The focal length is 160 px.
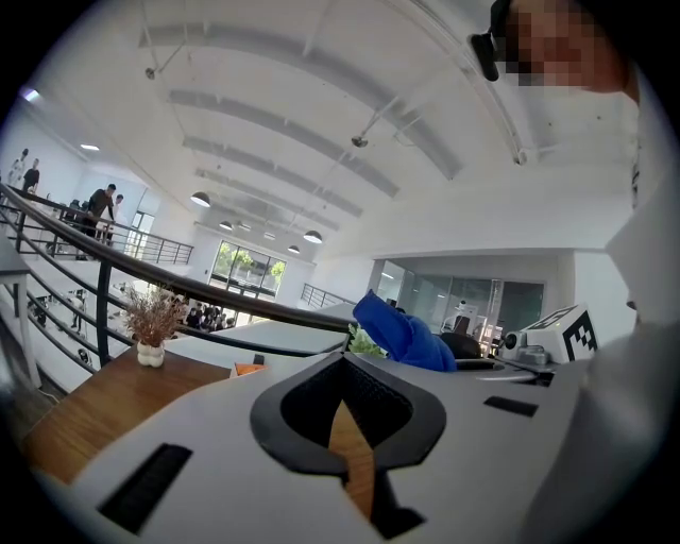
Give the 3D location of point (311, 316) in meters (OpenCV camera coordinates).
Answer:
(-0.141, 0.209, 0.791)

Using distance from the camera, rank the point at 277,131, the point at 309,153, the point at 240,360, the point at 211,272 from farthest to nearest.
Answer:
the point at 211,272, the point at 309,153, the point at 277,131, the point at 240,360

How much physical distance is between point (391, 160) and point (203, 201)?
4191 mm

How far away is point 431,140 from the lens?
70.85 inches

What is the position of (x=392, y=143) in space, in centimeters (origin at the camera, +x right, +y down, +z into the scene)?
(88.0, -219.1, 216.9)

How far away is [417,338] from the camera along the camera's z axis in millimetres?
134

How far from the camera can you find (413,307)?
4.584m

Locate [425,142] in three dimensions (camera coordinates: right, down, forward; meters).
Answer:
(1.291, -1.996, 1.841)

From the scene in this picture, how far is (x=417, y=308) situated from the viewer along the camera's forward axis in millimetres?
4470

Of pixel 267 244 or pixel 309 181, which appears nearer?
pixel 309 181

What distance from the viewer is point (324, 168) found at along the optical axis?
3292mm

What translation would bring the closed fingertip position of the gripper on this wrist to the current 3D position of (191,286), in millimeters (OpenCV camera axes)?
(-637, -5, 429)

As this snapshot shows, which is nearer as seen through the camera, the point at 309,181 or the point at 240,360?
the point at 240,360

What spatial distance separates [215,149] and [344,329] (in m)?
5.255

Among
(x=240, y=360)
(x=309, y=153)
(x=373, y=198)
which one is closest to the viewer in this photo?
(x=240, y=360)

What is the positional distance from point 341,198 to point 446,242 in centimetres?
316.2

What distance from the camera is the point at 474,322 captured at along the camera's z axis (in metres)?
2.952

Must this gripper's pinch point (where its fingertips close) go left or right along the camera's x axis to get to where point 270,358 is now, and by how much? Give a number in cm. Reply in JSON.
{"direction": "left", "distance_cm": 101.7}

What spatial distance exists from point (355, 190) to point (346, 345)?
3.889m

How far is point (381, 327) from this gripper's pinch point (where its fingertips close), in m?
0.051

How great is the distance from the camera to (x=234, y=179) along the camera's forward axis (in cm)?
418.5

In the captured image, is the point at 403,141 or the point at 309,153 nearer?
the point at 403,141

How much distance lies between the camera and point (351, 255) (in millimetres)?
4701

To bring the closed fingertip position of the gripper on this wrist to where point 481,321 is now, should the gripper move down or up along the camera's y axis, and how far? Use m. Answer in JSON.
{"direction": "down", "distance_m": 0.989}

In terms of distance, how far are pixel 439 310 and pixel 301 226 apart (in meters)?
5.724

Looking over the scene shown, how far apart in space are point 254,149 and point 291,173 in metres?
1.134

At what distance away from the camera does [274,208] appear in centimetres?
550.9
